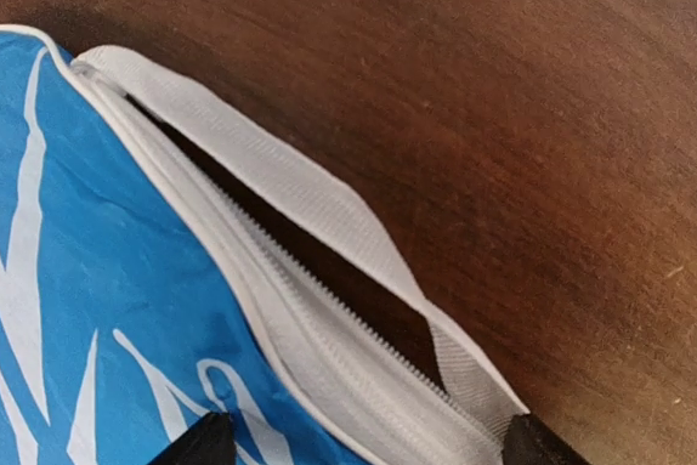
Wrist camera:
> Is the bag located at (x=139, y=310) positioned to the left or right of the gripper in this frame?
My answer: left.
> How far past the fingertips, in the pointing direction, is the bag (centimetres)?
1.0 centimetres more.
> Using the camera on the wrist, should the hand be nudged up or down to point right at the bag?
Up, in the camera frame.
